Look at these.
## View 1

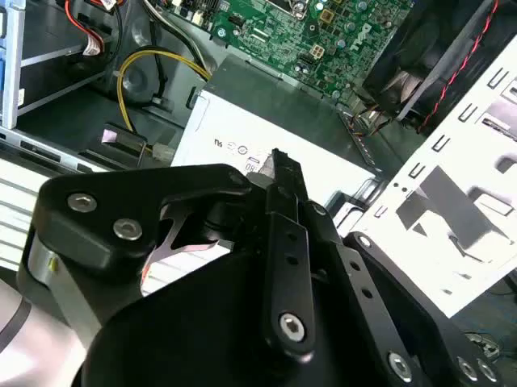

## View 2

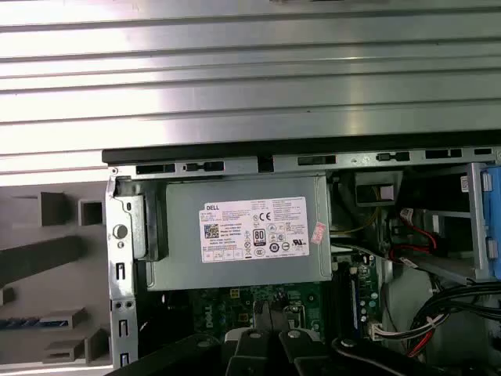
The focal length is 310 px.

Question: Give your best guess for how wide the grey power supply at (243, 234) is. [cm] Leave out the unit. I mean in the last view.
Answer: 7.8

